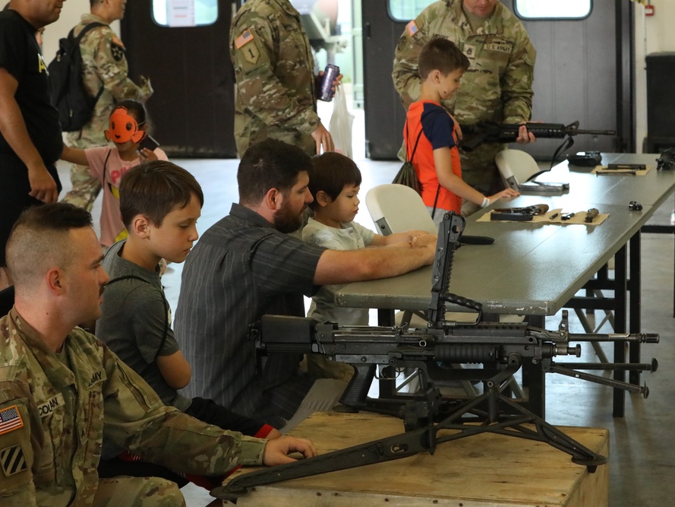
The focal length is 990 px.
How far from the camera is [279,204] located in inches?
109

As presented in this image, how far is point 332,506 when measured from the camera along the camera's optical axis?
1948 millimetres

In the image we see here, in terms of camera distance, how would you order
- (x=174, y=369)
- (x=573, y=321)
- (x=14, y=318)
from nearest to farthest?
(x=14, y=318) < (x=174, y=369) < (x=573, y=321)

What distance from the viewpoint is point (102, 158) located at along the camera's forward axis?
4.96 metres

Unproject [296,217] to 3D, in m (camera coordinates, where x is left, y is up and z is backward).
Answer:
(0.12, 0.10, -2.81)

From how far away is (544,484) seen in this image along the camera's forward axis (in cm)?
192

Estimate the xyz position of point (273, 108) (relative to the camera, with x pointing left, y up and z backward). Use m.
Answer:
(0.29, 0.66, -4.53)

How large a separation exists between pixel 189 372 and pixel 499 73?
3455 millimetres

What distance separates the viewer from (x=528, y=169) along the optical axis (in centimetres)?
510

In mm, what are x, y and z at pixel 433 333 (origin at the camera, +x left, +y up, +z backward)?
(-201, -166, -2061)

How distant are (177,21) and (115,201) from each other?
5.82 metres

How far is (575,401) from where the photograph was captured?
4000 mm

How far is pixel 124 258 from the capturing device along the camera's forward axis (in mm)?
2333

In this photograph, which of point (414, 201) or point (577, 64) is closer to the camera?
point (414, 201)

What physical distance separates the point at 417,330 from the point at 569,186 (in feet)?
8.18

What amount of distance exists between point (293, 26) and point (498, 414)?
2.87 metres

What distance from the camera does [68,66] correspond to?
5.87 meters

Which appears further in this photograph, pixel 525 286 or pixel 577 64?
pixel 577 64

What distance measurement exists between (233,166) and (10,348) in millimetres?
8462

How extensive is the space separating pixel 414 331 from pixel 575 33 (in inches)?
308

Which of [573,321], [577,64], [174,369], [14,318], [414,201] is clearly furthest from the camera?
[577,64]

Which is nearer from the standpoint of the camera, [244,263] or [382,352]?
[382,352]

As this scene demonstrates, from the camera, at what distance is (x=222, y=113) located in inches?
412
